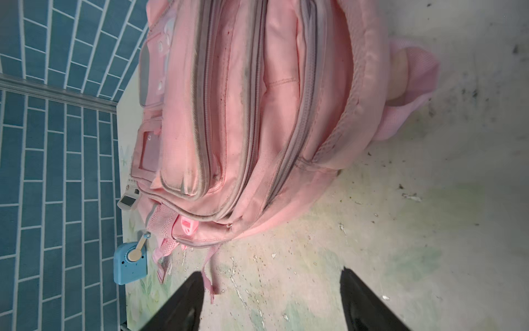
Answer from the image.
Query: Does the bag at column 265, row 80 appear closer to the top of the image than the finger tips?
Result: yep
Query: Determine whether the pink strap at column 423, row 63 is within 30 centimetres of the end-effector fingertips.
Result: yep
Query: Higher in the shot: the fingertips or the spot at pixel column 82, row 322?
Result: the fingertips
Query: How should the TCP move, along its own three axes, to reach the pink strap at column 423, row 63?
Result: right: 11.8 centimetres, up: 9.3 centimetres, forward: 9.6 centimetres
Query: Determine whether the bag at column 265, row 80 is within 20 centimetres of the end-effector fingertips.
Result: yep
